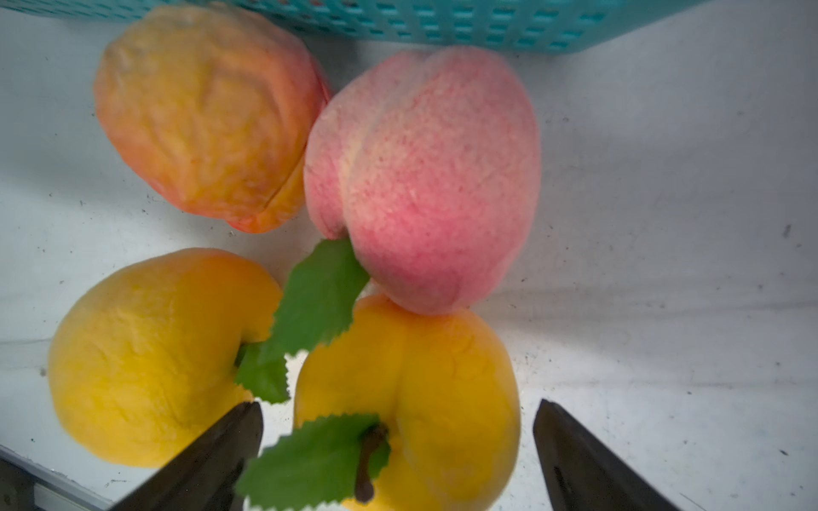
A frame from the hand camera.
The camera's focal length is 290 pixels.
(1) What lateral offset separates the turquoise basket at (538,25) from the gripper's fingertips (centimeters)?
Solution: right by 4.2 cm
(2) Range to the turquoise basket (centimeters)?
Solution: 8.7 cm
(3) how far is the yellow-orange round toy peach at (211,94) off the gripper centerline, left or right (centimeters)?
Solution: left by 5.4 cm
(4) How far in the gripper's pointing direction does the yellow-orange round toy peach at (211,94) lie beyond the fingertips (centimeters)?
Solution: 2.8 cm
